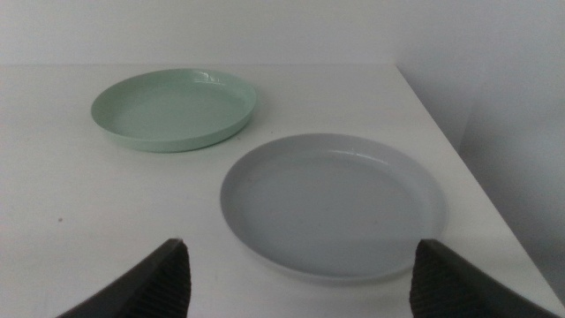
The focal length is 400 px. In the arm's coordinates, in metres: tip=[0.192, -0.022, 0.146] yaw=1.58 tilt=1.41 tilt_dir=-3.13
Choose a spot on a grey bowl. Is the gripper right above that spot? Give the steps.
Grey bowl: pixel (331, 203)
Going straight down, the gripper lands: below the image
Offset right in the image ≈ 0.035 m
Offset up in the image ≈ 0.198 m
Image right, in the arm's axes = (cos(yaw), sin(yaw)) = (cos(1.58), sin(1.58)) = (-0.009, 1.000)
Image up, in the arm's axes = (-sin(yaw), cos(yaw)) = (-1.000, -0.009)
Move = offset right × image right + offset up × image up = 0.035 × (-0.009, 1.000) + 0.198 × (-1.000, -0.009) = (-0.198, 0.033) m
Target = tip + move = (0.192, -0.022) + (-0.198, 0.033) = (-0.006, 0.011) m
Distance to move = √((-0.198)² + 0.033²) = 0.201 m
Lined up (within 0.02 m)? 0.201 ≥ 0.02, so no
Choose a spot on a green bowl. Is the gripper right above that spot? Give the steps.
Green bowl: pixel (174, 109)
Going straight down, the gripper lands: below the image
Offset right in the image ≈ -0.141 m
Offset up in the image ≈ 0.370 m
Image right, in the arm's axes = (cos(yaw), sin(yaw)) = (cos(1.58), sin(1.58)) = (-0.009, 1.000)
Image up, in the arm's axes = (-sin(yaw), cos(yaw)) = (-1.000, -0.009)
Move = offset right × image right + offset up × image up = -0.141 × (-0.009, 1.000) + 0.370 × (-1.000, -0.009) = (-0.369, -0.144) m
Target = tip + move = (0.192, -0.022) + (-0.369, -0.144) = (-0.177, -0.166) m
Distance to move = √((-0.369)² + (-0.144)²) = 0.396 m
Lined up (within 0.02 m)? 0.396 ≥ 0.02, so no
